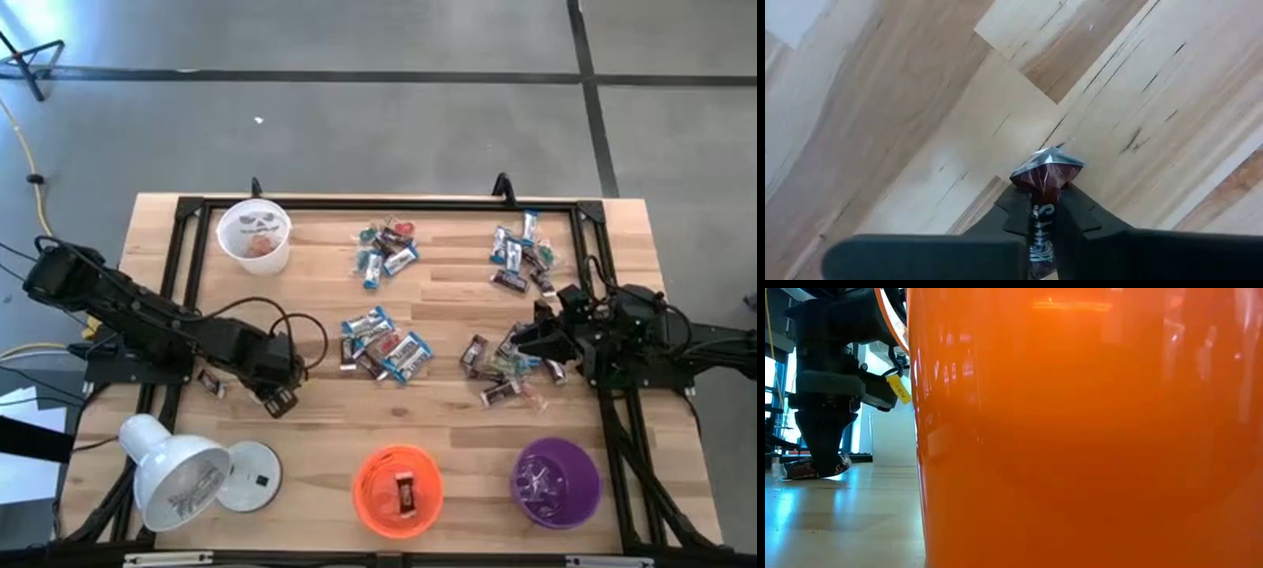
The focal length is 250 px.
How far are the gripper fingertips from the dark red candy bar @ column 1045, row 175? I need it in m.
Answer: 0.015 metres, roughly.
